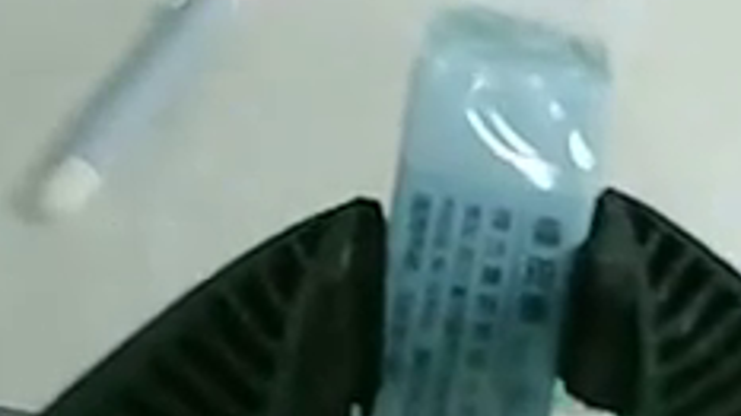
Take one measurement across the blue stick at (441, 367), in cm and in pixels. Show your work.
True size: about 1.7 cm
Edges: (381, 358), (554, 386)
Size in the image = sqrt((554 - 381)^2 + (386 - 358)^2) = 175 px
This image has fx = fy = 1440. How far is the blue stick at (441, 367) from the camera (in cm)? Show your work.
Distance from the camera = focal length * true size / size in the image = 1440 * 1.7 / 175 = 14.0 cm
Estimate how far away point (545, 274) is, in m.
0.136
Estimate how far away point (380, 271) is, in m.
0.136
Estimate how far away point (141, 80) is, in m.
0.371
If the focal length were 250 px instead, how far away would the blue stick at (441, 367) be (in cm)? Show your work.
Distance from the camera = focal length * true size / size in the image = 250 * 1.7 / 175 = 2.4 cm
